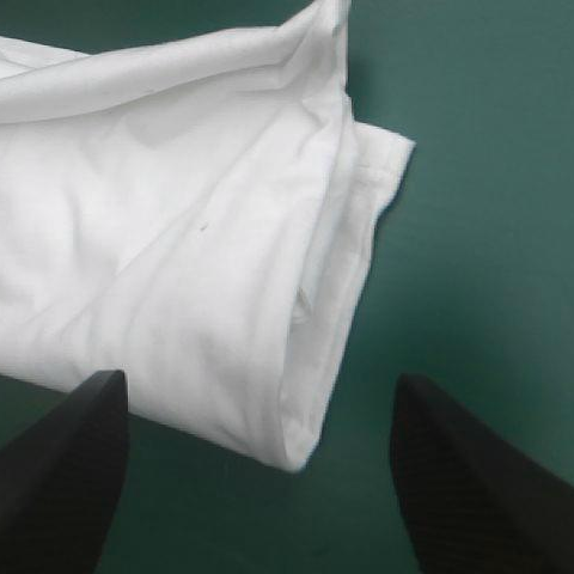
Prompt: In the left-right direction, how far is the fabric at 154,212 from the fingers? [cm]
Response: left: 4.4 cm

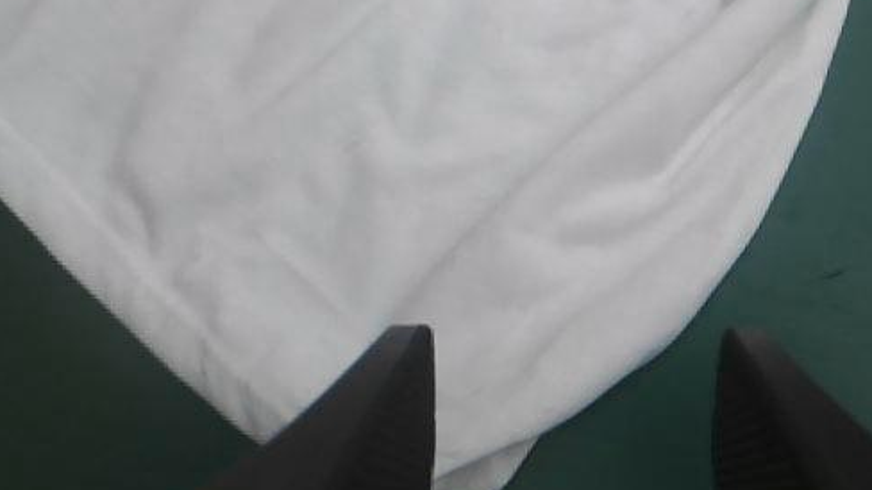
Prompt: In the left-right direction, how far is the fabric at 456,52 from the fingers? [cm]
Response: left: 3.9 cm

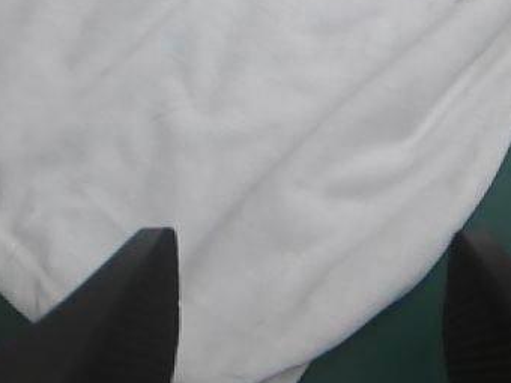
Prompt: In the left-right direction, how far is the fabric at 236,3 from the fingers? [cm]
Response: left: 3.1 cm

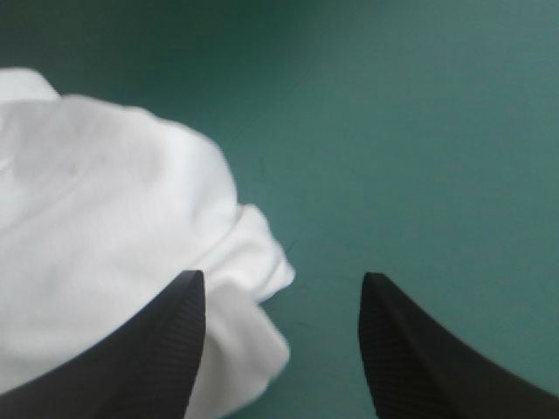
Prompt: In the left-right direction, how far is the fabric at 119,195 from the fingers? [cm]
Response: left: 9.4 cm

